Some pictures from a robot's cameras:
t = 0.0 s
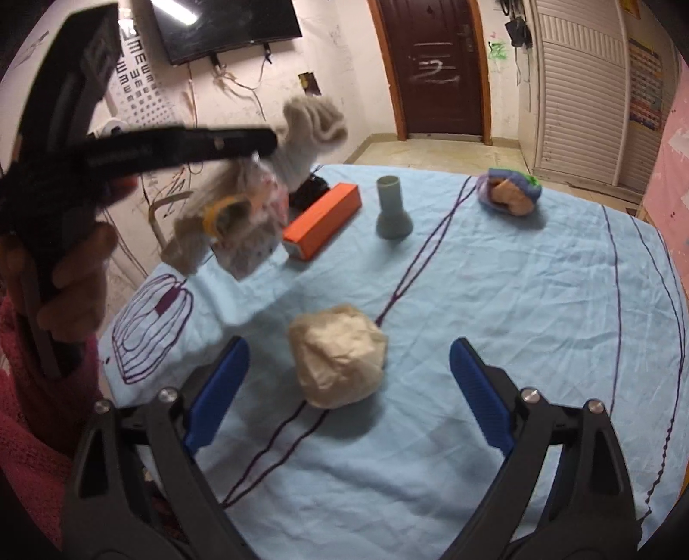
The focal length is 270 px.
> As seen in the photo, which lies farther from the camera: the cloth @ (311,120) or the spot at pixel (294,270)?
The spot at pixel (294,270).
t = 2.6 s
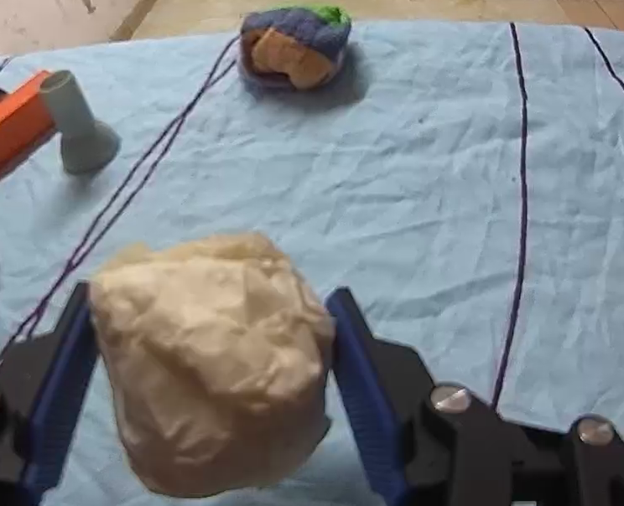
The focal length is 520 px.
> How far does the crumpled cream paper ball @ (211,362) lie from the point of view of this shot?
9.1 cm.
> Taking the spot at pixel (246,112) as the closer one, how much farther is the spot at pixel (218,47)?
4.4 cm.
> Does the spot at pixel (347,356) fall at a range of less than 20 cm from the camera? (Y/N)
Y.
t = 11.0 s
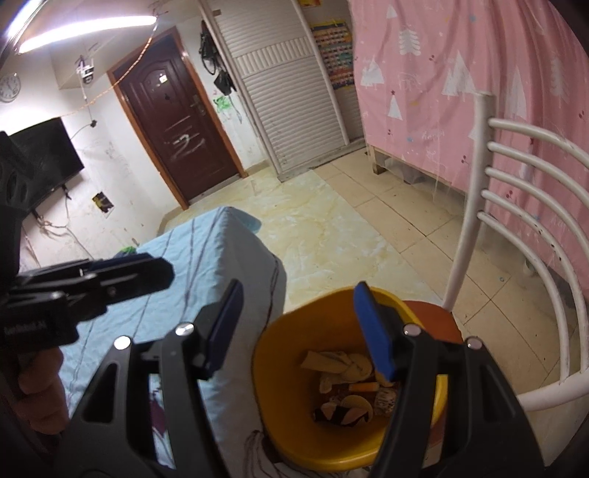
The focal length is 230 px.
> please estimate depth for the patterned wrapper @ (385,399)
29.6 cm.
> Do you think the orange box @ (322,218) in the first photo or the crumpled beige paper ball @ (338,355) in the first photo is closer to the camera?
The crumpled beige paper ball.
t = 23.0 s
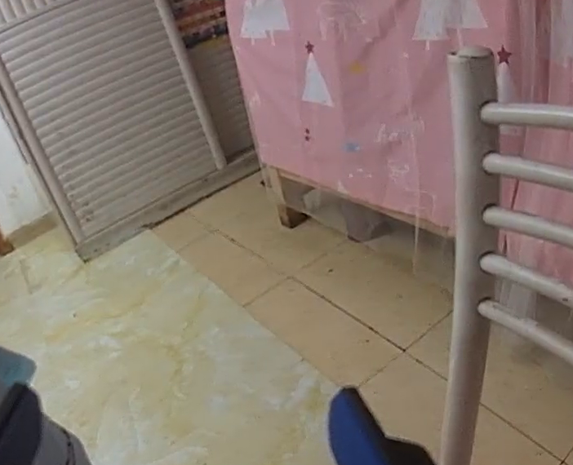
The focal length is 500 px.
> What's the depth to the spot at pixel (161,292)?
168.1 cm.
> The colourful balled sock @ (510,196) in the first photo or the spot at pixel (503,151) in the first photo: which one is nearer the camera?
The colourful balled sock @ (510,196) in the first photo.
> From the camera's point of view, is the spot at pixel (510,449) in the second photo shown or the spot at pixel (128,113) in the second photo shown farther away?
The spot at pixel (128,113) in the second photo shown.
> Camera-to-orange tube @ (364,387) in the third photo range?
33.0 cm.
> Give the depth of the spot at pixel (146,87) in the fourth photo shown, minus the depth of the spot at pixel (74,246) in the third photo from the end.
174.7 cm.
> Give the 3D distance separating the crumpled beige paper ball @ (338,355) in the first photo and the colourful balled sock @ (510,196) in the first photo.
19.2 cm.
